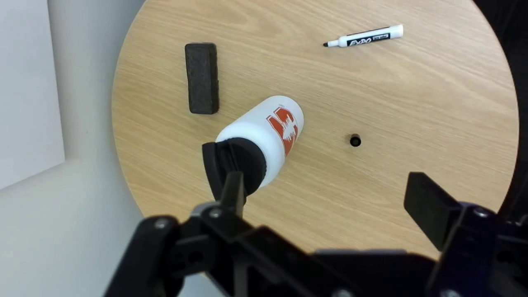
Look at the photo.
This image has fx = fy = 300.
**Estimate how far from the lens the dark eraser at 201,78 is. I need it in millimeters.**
546 mm

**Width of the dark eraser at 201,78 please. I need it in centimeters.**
5.5 cm

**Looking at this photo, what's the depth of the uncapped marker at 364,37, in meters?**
0.463 m

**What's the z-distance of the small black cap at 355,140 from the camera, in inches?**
20.3 in

